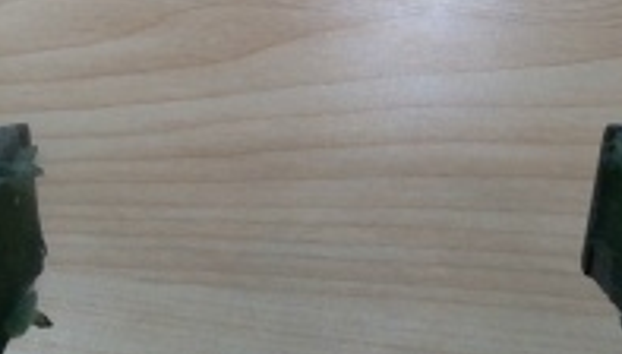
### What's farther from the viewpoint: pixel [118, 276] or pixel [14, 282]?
Pixel [118, 276].

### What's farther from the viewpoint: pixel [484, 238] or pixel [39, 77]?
Pixel [39, 77].

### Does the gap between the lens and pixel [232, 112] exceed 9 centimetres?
Yes.

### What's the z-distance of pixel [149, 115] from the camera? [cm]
16.2 centimetres.

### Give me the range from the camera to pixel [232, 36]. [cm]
17.9 centimetres.

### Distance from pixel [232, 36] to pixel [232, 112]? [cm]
2.8 centimetres.

